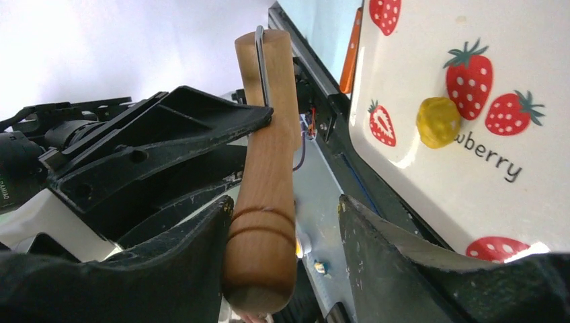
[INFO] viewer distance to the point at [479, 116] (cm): 24.4
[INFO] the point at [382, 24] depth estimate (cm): 33.8
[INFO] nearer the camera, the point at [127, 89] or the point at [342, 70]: point at [342, 70]
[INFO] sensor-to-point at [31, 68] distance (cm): 65.5
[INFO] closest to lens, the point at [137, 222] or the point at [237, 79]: point at [137, 222]
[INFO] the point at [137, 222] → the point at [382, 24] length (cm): 32.7
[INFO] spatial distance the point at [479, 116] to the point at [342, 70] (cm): 22.0
